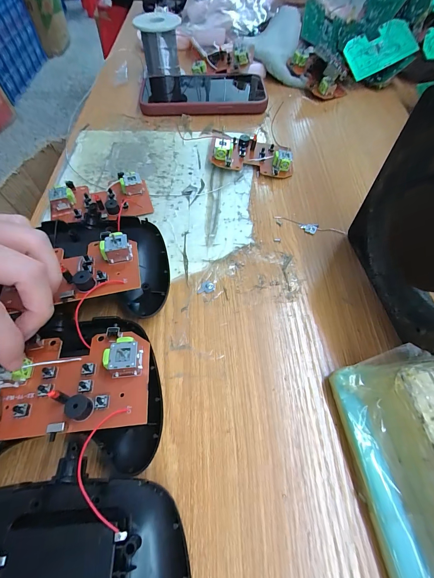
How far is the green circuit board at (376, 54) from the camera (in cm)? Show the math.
Opposite edges: (347, 64), (411, 32)
Real size ≈ 10.0 cm
Apparent size = sqrt((411 - 347)^2 + (64 - 32)^2) = 72 px
Focal length ≈ 270 px
Depth = focal length * real size / apparent size = 270 * 10.0 / 72 = 37.5 cm
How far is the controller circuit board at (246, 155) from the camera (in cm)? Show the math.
Opposite edges: (212, 147), (292, 161)
Real size ≈ 8.8 cm
Apparent size = sqrt((292 - 212)^2 + (161 - 147)^2) = 81 px
Depth = focal length * real size / apparent size = 270 * 8.8 / 81 = 29.3 cm
